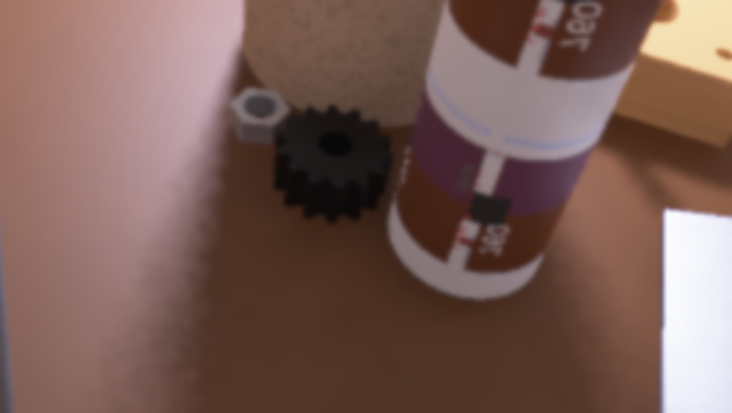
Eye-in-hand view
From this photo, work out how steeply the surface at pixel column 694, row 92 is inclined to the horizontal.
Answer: 90 degrees
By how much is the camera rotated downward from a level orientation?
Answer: 48 degrees
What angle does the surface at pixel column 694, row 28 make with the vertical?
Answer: 89 degrees
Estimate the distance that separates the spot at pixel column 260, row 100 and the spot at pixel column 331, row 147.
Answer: 4 cm
